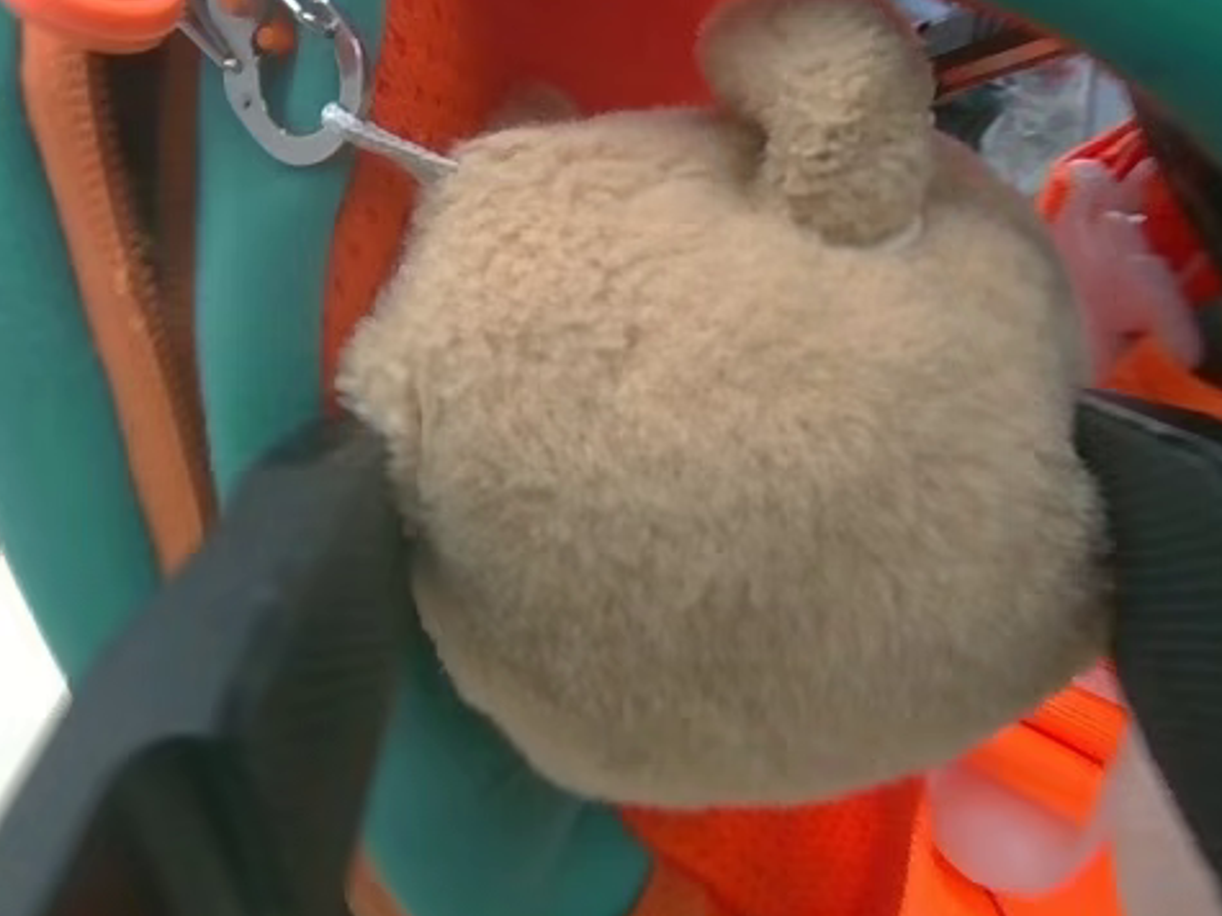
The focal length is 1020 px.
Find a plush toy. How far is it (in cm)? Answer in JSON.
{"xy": [739, 464], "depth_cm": 7.7}
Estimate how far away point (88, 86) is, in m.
0.09
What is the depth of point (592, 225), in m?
0.08
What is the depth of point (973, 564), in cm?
8.2
